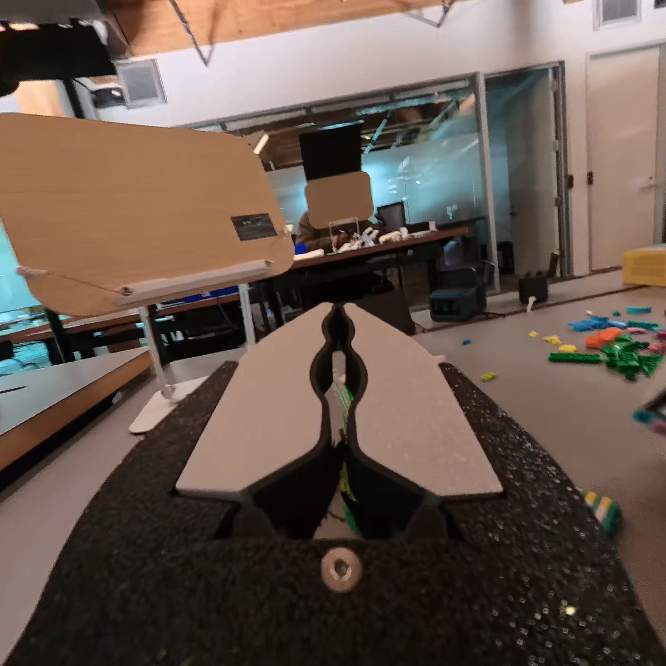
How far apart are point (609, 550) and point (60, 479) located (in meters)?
0.438

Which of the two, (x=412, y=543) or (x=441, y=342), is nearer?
(x=412, y=543)

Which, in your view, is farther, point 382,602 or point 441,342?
point 441,342

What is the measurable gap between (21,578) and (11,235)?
30.8 cm

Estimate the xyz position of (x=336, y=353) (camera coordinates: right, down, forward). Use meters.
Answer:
(0.006, 0.033, 0.567)

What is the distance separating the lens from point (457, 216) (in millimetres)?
4115

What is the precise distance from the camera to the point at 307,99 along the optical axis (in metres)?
3.570

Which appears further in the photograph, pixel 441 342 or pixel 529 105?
pixel 529 105

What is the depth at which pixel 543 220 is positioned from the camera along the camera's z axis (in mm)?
4401

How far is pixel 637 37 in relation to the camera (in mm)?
3649

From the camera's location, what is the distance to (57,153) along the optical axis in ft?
1.268

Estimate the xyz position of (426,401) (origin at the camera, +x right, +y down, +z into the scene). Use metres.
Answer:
(0.023, 0.017, 0.083)

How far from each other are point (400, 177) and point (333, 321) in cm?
431.4

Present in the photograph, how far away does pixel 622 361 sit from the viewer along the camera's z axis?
1.111 feet

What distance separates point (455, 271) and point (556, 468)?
62.1cm

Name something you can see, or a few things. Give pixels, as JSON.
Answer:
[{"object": "white stand", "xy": [155, 349]}]

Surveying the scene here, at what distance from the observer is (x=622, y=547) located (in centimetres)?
16.7

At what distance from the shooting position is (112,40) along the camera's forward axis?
3261 millimetres
